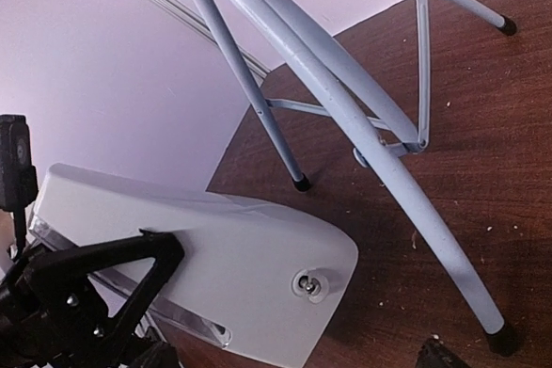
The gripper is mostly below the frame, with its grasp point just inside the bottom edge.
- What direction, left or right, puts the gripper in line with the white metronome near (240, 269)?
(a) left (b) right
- (a)
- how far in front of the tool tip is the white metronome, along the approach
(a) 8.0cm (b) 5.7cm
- (a)
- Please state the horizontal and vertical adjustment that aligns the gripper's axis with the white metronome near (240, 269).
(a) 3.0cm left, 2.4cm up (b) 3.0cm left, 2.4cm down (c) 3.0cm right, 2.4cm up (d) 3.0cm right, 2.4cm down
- (b)
